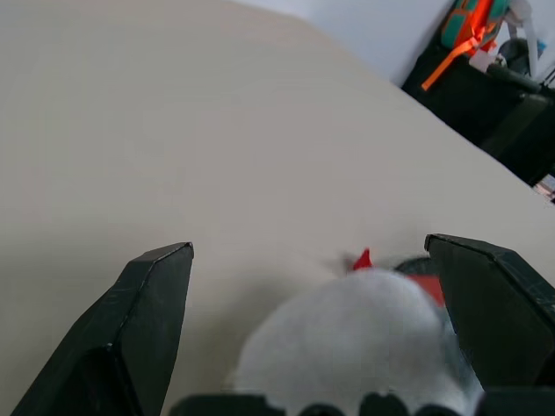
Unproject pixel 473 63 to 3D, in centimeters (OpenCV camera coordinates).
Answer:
(56.3, -41.6, 98.5)

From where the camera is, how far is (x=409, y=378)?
0.083 m

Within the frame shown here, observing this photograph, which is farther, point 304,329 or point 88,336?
point 304,329

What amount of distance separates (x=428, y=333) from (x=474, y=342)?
0.011m

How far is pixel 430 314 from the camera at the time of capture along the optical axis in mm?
94

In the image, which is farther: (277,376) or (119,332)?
(277,376)

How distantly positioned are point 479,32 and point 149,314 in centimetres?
120.3

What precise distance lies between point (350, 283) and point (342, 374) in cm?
2.9

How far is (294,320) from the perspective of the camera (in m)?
0.107

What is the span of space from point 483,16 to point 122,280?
1.202 m

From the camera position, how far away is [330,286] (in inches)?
4.54

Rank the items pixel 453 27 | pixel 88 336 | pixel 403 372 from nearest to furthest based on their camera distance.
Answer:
pixel 88 336 → pixel 403 372 → pixel 453 27

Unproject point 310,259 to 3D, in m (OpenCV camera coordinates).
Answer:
(0.020, 0.031, 0.212)

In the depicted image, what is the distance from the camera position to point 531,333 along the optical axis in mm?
64

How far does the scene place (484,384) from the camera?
7.7 centimetres

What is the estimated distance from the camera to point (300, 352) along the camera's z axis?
0.318ft

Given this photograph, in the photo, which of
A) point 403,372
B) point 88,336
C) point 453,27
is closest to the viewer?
point 88,336

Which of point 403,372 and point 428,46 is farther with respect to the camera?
point 428,46

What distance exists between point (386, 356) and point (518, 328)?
0.106 feet

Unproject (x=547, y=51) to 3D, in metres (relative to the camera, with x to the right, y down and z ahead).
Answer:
(0.851, -0.495, 1.082)

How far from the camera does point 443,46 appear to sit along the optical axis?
1.028m

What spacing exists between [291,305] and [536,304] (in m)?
0.069

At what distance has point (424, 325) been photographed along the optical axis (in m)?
0.091
